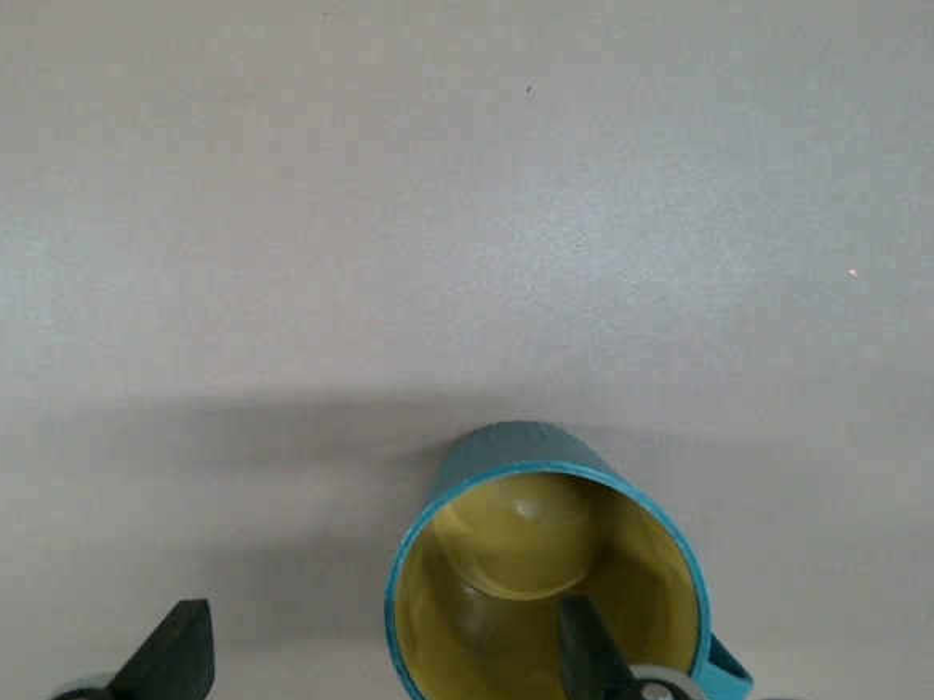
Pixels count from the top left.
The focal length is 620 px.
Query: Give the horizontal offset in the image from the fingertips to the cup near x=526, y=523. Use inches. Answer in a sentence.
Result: The left/right gap between the gripper fingers and the cup near x=526, y=523 measures 2.0 in to the right.
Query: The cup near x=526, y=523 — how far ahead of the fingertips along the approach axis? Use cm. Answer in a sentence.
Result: Projected onto the approach axis, the distance from the fingertips to the cup near x=526, y=523 comes to 8.2 cm.
